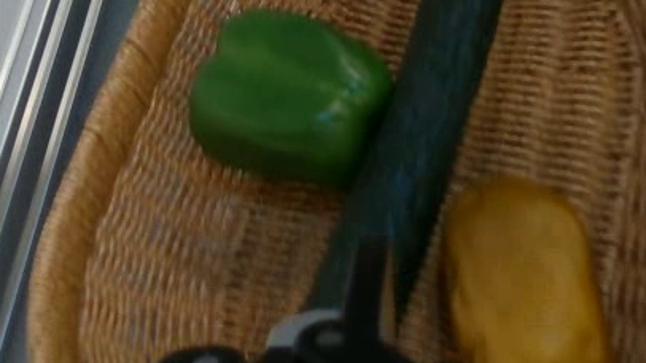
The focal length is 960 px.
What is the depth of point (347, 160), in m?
0.399
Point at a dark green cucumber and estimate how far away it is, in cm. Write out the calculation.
Position in the image: (395, 198)
Edges: (411, 37), (484, 64)
Span in the image = sqrt((484 - 411)**2 + (64 - 37)**2) = 78 px
Real span ~ 3.3 cm
Depth = focal length * real span / span in the image = 960 * 3.3 / 78 = 40.6 cm
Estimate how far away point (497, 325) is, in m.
0.347
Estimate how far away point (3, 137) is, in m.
0.548
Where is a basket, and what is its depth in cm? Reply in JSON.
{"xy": [618, 96], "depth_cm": 43.4}
